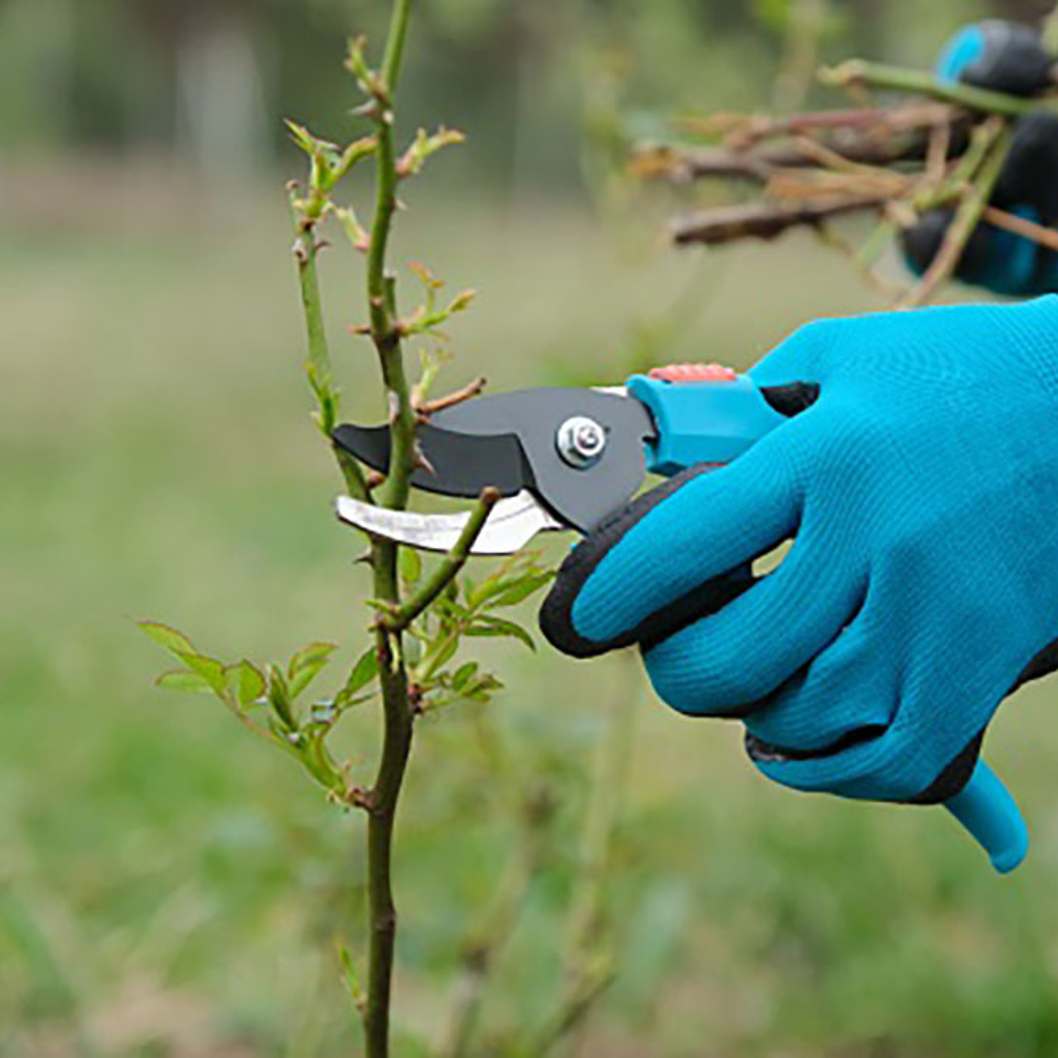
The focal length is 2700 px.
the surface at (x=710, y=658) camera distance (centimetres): 61.7
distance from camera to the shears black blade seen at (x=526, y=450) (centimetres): 62.7
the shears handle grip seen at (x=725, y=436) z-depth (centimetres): 64.4
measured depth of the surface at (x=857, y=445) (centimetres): 62.3
